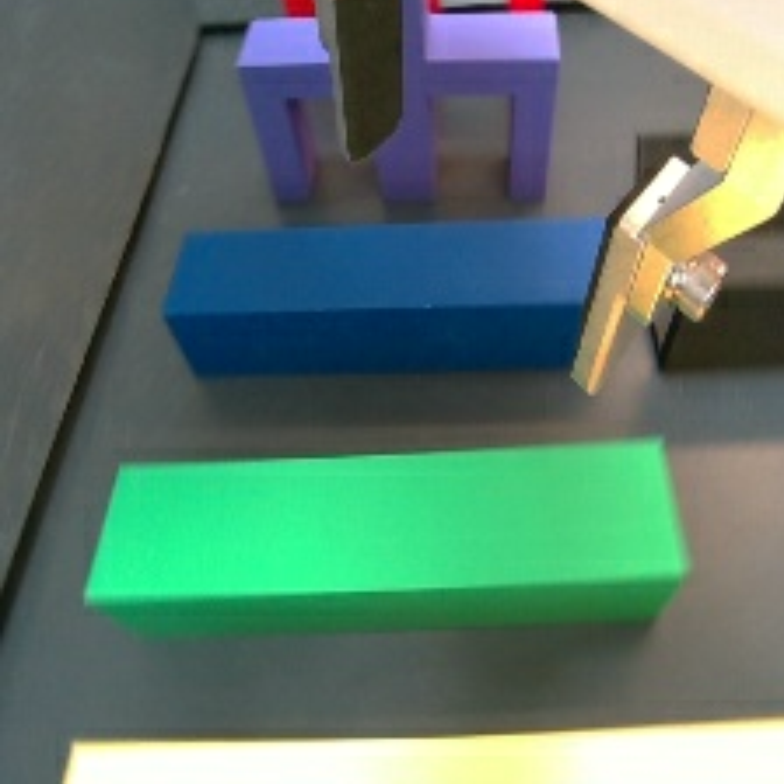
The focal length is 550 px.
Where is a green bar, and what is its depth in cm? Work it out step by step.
Pixel: (561, 533)
Edge pixels: (100, 555), (677, 528)
Apparent size = √((677 - 100)² + (555 - 528)²) = 578 px
True size ≈ 19.6 cm
Depth = focal length · true size / apparent size = 550 · 19.6 / 578 = 18.7 cm
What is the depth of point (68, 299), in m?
0.264
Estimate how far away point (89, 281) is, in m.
0.275
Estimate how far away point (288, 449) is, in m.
0.244
